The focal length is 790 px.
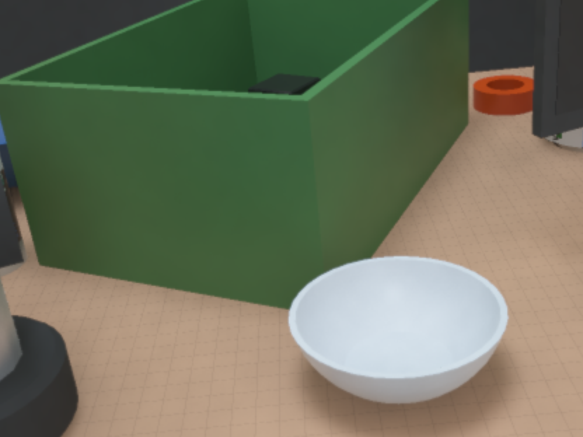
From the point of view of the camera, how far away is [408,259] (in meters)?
0.400

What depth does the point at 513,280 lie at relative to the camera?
1.424 feet

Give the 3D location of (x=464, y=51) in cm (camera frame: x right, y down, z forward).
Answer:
(13.6, -13.2, 61.9)

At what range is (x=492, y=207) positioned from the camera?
0.515 meters

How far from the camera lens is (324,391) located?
36.6 centimetres

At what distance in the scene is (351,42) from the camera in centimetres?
66.4

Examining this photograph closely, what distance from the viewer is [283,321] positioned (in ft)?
1.381

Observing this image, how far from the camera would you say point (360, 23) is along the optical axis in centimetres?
65.2

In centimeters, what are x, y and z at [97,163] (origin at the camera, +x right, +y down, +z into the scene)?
(-10.9, -3.1, 44.4)

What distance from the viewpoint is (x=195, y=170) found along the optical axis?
416 mm

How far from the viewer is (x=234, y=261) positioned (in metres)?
0.432

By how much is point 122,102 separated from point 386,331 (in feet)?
0.593

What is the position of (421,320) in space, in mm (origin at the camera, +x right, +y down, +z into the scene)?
(65, 51, 395)
